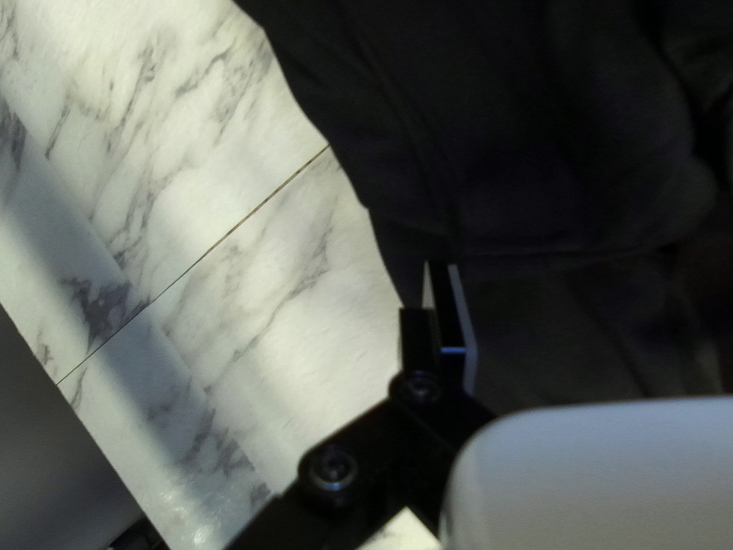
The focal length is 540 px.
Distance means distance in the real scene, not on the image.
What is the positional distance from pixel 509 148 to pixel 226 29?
13.7 cm

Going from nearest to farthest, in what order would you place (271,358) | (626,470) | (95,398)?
(626,470), (271,358), (95,398)

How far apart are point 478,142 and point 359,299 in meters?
0.097

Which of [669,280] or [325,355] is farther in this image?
[325,355]

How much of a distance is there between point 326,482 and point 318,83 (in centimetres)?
16.0

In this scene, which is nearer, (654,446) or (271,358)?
(654,446)

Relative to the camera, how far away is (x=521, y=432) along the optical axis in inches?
3.07

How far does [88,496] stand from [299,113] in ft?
1.180

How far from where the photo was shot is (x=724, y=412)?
0.079m

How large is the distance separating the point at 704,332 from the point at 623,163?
62mm

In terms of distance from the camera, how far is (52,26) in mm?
295

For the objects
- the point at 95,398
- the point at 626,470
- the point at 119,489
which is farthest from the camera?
the point at 119,489

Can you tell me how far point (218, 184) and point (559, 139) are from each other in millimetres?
167

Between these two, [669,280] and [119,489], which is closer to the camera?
[669,280]

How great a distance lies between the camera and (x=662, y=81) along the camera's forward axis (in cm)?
15.1

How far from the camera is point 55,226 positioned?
0.358m

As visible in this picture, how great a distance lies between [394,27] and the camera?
0.190 meters

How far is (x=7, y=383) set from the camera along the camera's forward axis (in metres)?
0.431

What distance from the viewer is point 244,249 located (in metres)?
0.282

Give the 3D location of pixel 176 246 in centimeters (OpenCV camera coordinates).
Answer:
(-10.3, -1.6, 30.7)

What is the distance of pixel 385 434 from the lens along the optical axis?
0.103 metres

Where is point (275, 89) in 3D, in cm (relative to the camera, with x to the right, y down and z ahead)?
(-3.9, -7.8, 24.0)

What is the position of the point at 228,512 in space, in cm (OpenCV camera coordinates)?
(-9.4, 16.1, 37.6)
